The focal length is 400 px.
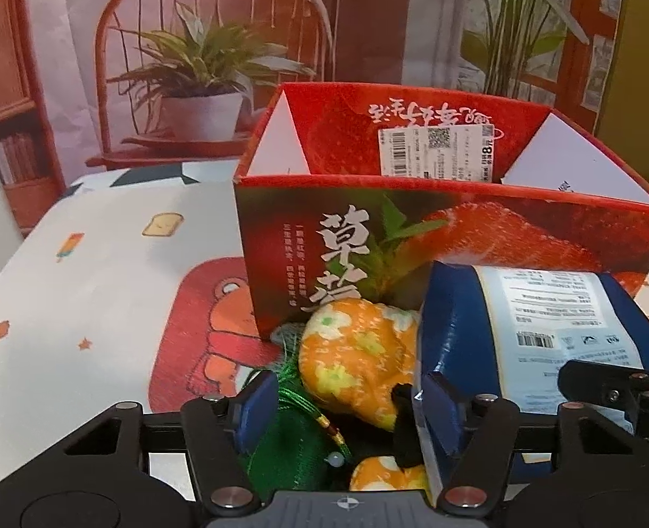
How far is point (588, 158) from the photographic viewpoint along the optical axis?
303 mm

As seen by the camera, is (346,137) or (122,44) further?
(122,44)

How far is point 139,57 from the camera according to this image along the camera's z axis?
21.36 inches

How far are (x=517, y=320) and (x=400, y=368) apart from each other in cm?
6.6

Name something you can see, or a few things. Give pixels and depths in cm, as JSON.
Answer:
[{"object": "orange flowered plush", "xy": [356, 357], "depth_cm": 19.9}, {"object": "white label", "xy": [542, 330], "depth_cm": 17.9}, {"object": "green drawstring pouch", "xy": [298, 442], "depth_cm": 17.2}, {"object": "red strawberry-print box", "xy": [452, 240], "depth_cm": 22.1}]

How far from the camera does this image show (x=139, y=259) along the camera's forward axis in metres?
0.359

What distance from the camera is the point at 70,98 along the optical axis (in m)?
0.569

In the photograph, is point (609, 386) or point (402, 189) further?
point (402, 189)

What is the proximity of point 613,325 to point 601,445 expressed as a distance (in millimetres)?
144

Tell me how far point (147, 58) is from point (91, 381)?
530mm

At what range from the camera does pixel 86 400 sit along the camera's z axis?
236 millimetres

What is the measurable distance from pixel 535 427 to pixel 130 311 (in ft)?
1.015

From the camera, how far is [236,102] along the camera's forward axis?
1.995ft

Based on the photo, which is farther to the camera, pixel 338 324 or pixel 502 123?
pixel 502 123

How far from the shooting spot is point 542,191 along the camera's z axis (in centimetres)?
20.1

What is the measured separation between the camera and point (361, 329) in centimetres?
21.6

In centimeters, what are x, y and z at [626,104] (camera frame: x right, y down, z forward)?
(55.2, -30.8, 53.5)

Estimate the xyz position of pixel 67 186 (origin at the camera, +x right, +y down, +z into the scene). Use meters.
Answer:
(-0.520, -0.163, 0.672)
